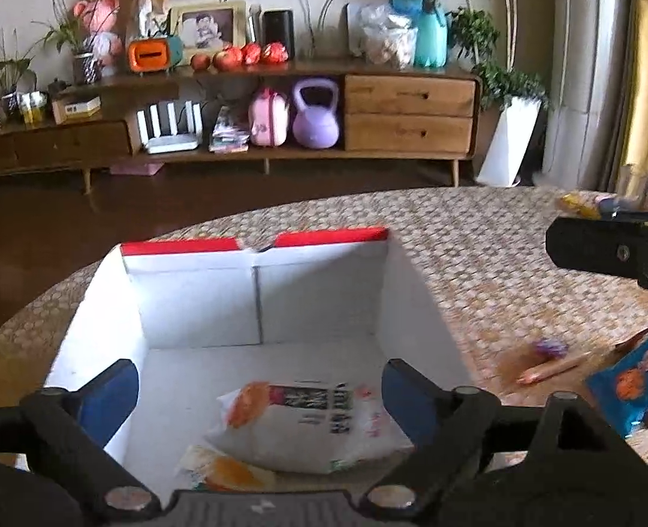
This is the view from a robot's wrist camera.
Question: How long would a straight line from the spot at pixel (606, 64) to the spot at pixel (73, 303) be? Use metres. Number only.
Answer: 1.83

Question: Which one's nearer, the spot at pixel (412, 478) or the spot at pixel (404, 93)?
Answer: spot at pixel (412, 478)

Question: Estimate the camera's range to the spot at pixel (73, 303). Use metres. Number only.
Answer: 0.41

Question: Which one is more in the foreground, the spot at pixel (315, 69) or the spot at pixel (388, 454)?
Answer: spot at pixel (388, 454)

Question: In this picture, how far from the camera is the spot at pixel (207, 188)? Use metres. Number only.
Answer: 1.74

